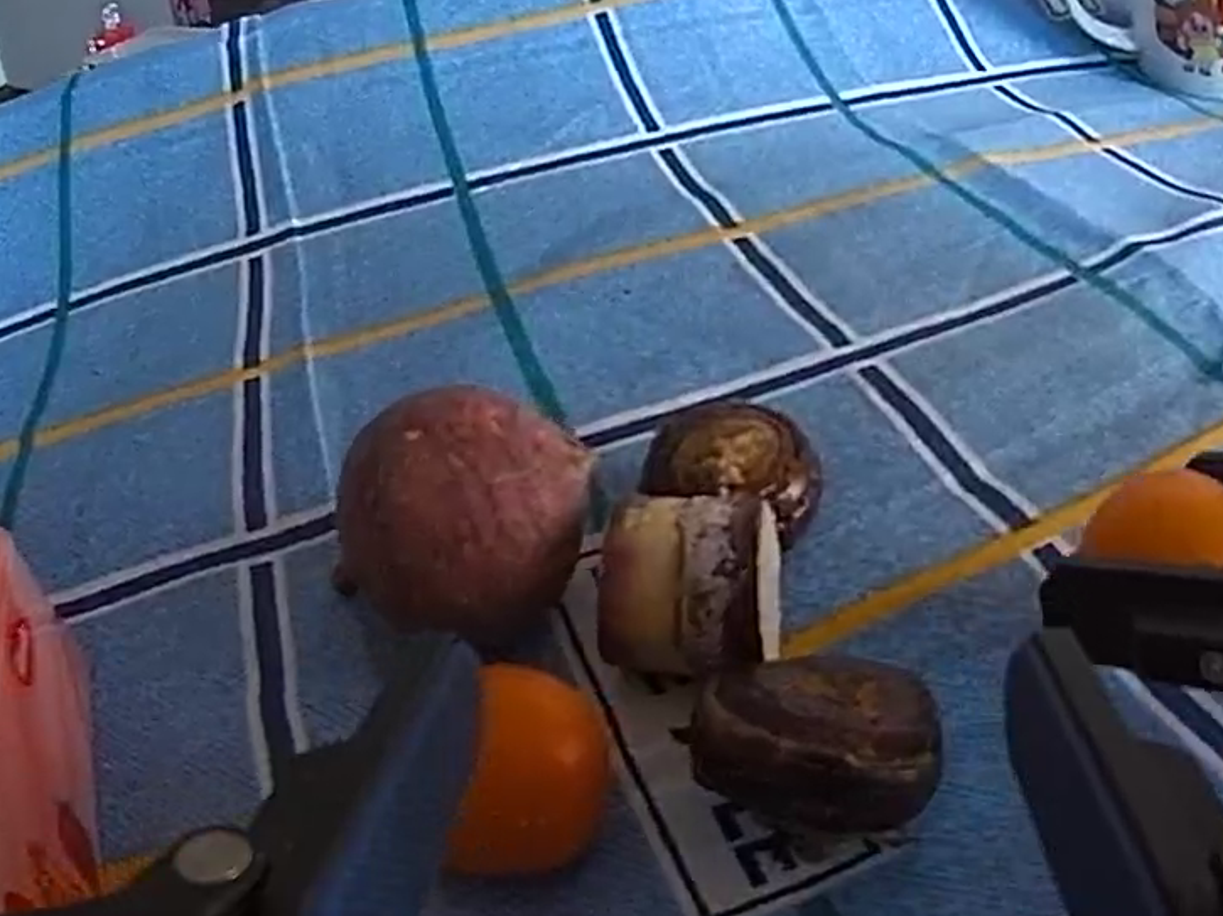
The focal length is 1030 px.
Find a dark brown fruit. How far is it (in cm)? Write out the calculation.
Location: (824, 746)
Opposite edges: (689, 744), (942, 744)
Span in the image = 942 − 689 = 253 px
Real span ≈ 3.8 cm
Depth = focal length × real span / span in the image = 1030 × 3.8 / 253 = 15.5 cm
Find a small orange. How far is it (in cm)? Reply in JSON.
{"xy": [533, 798], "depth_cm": 14.4}
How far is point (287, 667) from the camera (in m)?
0.190
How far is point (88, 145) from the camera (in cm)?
34.5
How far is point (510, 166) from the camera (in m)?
0.371
